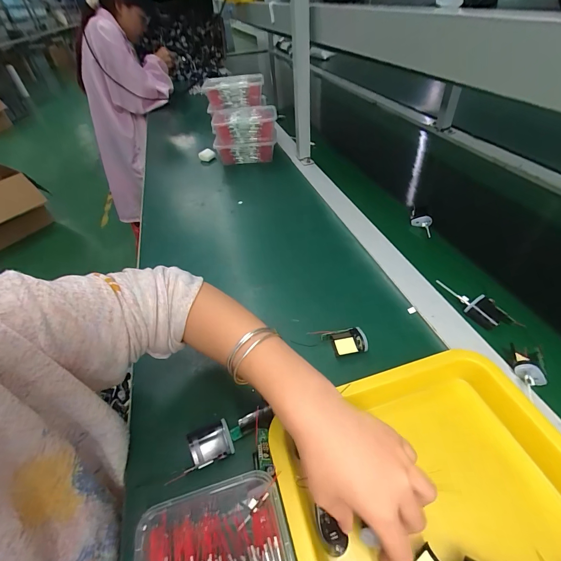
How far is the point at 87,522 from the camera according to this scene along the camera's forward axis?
0.232 m

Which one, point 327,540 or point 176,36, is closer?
point 327,540

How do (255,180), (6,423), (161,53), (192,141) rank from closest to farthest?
(6,423) → (255,180) → (192,141) → (161,53)

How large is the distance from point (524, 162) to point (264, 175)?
617 millimetres

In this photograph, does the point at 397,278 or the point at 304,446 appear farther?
the point at 397,278

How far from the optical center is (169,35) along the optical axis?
1.350 metres

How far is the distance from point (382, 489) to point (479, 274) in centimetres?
41.2

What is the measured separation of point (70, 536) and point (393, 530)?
226 mm

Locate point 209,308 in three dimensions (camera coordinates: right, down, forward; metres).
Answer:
(-0.067, 0.027, 0.288)

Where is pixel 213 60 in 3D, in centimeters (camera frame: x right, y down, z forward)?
(-30.0, -98.5, 136.1)

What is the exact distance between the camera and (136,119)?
1.164m

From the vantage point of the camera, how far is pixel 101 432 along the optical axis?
27.5cm

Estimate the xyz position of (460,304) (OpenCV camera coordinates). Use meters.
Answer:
(0.258, 0.034, 0.435)

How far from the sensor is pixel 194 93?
1.277m

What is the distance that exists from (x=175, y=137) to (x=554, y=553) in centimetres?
120.9

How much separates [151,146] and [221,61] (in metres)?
0.638

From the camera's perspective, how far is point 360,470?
0.686 feet

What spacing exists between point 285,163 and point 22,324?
0.688 meters

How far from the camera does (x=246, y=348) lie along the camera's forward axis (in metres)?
0.261

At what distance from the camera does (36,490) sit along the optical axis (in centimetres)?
20.8

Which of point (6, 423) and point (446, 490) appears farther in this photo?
point (446, 490)

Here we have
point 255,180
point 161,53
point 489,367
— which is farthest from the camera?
point 161,53

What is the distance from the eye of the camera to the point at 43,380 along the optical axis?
0.222 m
